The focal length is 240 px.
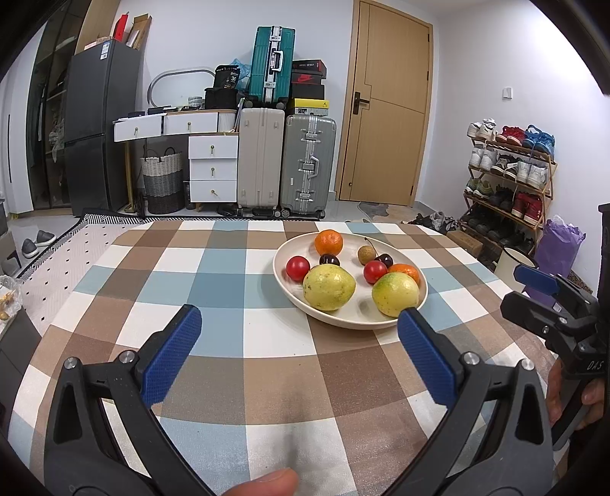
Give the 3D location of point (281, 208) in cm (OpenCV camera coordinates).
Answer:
(-11.9, -22.3, 167.1)

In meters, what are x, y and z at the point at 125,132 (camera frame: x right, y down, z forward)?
(-1.199, -0.744, 1.173)

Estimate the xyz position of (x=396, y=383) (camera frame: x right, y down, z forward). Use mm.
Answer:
(86, 126, 164)

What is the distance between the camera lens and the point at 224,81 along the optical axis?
1.25 meters

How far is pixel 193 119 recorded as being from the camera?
1285 millimetres

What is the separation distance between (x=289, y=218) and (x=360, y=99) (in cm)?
128.7

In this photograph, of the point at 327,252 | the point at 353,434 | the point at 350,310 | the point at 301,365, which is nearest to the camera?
the point at 353,434

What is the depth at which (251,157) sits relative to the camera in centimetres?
147.5

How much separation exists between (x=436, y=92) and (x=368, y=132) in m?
0.97

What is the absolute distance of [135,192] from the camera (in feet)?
5.13

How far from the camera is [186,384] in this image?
0.15m

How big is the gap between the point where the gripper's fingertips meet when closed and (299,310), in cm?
12.2

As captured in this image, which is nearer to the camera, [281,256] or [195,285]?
[195,285]

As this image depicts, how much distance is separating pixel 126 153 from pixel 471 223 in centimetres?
257.2

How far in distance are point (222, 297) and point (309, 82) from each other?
5.520 ft

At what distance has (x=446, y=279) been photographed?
0.32 meters

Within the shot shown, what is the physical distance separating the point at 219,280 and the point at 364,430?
0.746 feet

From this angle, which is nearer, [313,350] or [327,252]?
[313,350]

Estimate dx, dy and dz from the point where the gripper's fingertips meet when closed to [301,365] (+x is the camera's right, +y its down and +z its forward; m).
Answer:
(0.003, 0.074, 0.051)

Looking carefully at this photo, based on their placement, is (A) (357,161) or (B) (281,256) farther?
(A) (357,161)

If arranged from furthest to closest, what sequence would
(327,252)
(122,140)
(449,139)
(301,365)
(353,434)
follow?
1. (449,139)
2. (122,140)
3. (327,252)
4. (301,365)
5. (353,434)

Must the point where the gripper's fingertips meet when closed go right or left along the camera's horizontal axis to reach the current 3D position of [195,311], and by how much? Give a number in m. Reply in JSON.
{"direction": "left", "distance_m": 0.048}

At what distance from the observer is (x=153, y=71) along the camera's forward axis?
1.36 m

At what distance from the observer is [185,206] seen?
5.445 ft

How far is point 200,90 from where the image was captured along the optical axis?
60.16 inches

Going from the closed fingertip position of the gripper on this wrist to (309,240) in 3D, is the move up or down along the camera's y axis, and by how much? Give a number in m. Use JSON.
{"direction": "up", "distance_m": 0.033}

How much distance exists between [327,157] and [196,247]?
1361 millimetres
